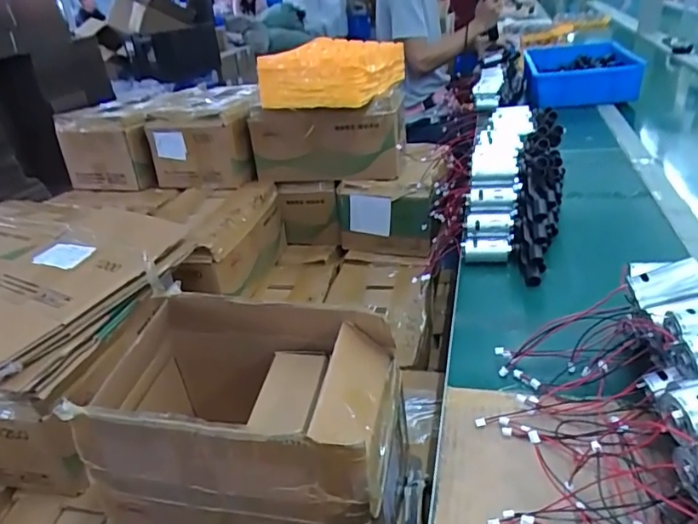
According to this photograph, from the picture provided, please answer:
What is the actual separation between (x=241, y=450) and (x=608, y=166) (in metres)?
0.85

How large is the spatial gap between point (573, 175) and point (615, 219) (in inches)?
7.36

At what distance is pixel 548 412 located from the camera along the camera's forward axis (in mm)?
472

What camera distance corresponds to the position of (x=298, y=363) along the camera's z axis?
2.363 ft

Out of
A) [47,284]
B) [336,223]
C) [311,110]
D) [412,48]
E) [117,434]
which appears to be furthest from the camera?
[412,48]

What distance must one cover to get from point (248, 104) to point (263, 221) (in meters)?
0.28

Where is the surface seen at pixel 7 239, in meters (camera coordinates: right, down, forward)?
(-0.610, -0.040, 0.934)

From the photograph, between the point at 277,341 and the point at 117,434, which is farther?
the point at 277,341

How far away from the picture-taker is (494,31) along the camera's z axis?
1.84 meters

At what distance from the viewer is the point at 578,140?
1126mm

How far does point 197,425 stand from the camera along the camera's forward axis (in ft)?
1.70

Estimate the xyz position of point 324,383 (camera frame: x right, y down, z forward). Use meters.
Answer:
(-0.028, 0.140, 0.604)

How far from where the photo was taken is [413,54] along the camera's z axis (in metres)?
1.80

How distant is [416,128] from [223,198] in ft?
3.23

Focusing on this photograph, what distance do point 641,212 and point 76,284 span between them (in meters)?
0.88

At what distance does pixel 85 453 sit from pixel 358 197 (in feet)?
2.76

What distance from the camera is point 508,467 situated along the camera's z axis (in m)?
0.44

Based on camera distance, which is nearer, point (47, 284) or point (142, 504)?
point (142, 504)

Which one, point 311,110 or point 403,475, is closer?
point 403,475

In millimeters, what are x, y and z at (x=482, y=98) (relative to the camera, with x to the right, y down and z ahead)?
(364, -448, 1428)

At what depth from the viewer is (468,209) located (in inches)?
29.24

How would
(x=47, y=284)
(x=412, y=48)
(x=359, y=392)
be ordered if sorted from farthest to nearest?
(x=412, y=48), (x=47, y=284), (x=359, y=392)

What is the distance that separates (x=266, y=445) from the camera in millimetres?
503
